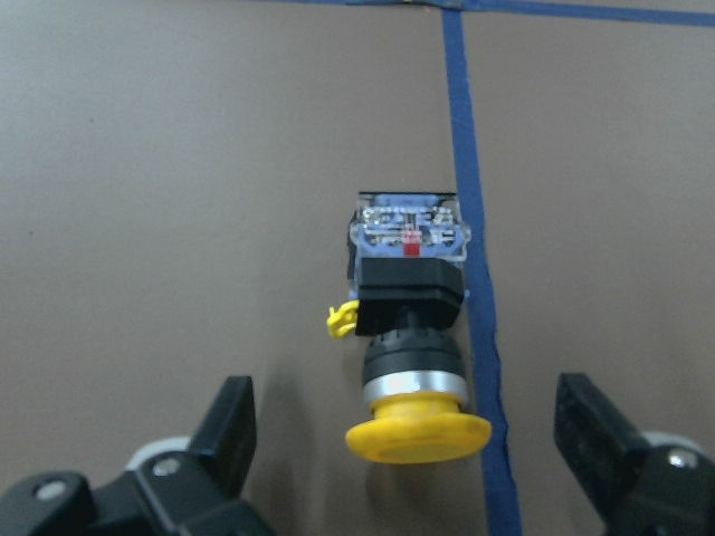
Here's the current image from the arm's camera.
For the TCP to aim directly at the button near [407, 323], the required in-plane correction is 0.0 cm right and 2.5 cm up.
